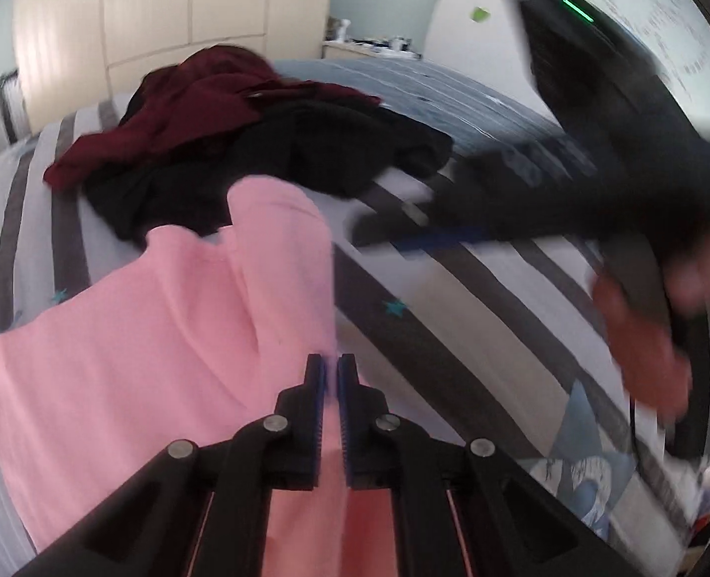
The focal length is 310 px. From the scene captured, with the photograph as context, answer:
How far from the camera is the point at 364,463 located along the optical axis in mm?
68

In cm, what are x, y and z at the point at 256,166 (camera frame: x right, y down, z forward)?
(-9.9, -12.4, 28.1)

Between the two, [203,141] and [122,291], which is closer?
[122,291]

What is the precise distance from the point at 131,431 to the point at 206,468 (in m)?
0.130

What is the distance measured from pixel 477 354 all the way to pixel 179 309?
22.8 cm

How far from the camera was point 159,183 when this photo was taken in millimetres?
252

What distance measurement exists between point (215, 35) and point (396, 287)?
173.0 cm

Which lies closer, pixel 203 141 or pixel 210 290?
pixel 210 290

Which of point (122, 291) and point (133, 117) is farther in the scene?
point (133, 117)

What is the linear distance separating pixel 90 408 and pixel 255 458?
0.552 feet

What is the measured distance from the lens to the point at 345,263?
0.265 m

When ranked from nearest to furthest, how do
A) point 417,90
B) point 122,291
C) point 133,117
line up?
point 122,291, point 133,117, point 417,90

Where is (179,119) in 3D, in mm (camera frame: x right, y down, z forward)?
(-195, -193, 265)

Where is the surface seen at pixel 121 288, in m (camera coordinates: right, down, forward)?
(-0.182, 0.001, 0.188)

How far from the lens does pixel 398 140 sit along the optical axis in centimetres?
36.8

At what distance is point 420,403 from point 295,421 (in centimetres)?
14.0

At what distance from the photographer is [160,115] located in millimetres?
262

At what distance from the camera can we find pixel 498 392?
8.37 inches

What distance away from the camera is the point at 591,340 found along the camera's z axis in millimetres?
268

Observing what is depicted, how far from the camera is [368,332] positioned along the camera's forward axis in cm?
22.6

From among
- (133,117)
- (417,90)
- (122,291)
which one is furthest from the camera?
(417,90)

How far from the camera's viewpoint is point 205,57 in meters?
0.350

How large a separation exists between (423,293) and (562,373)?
6.34 inches
